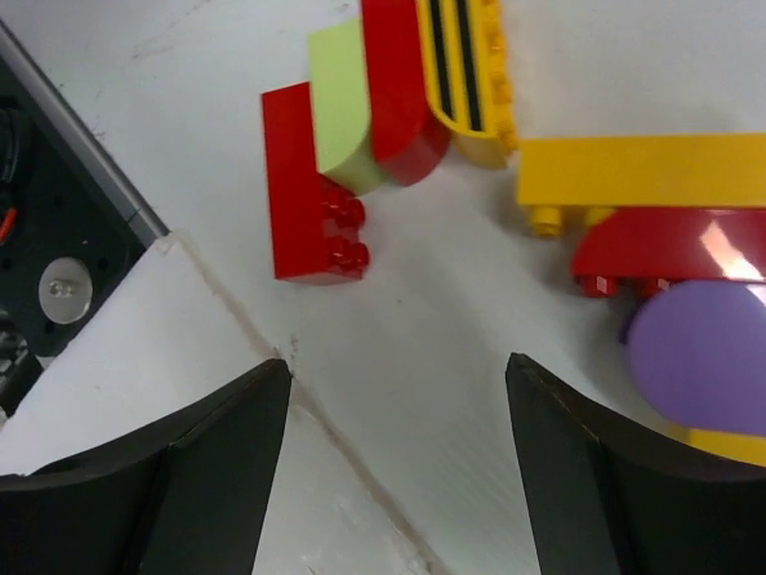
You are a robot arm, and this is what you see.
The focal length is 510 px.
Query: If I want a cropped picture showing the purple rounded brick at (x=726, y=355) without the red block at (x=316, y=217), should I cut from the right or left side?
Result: left
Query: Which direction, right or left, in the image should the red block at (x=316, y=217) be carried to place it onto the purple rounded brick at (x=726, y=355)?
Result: right
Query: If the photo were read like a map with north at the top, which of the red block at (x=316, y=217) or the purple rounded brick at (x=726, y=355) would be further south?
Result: the purple rounded brick
